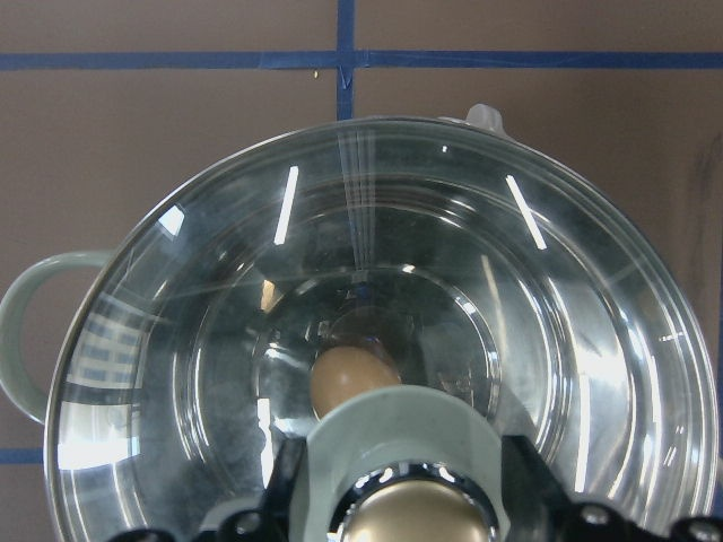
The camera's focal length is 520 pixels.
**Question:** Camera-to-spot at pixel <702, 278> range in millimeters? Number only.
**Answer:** 329

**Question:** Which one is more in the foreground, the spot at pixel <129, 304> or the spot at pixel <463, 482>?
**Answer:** spot at pixel <463, 482>

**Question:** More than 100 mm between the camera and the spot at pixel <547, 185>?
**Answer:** yes

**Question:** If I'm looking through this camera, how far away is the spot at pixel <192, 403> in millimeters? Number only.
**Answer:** 246

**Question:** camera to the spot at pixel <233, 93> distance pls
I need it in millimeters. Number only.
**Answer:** 311

